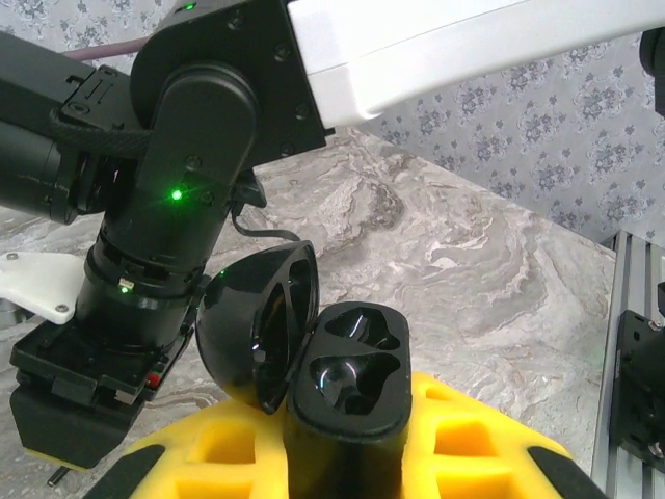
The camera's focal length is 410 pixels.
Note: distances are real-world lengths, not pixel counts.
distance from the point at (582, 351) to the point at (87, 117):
496 millimeters
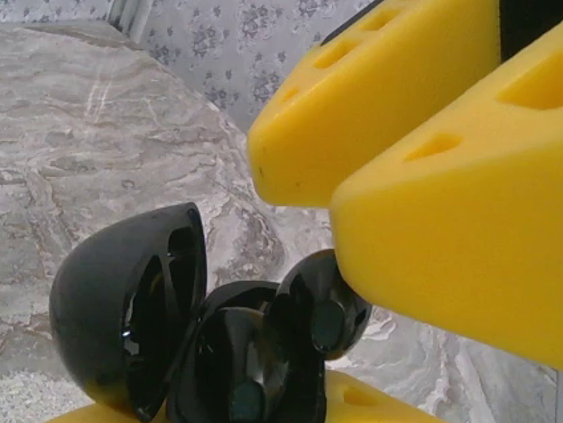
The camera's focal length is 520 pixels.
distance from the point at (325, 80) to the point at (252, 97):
652 millimeters
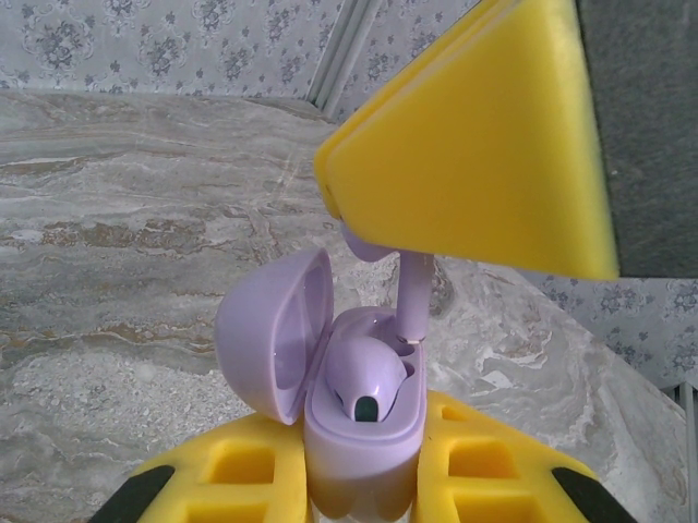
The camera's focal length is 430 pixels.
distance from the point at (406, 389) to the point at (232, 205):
383 millimeters
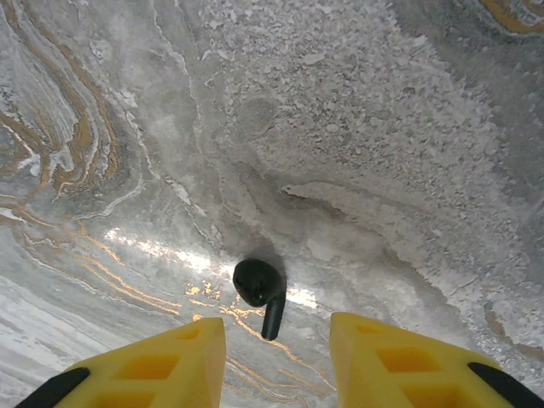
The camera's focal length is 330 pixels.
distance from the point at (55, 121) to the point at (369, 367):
115 millimeters
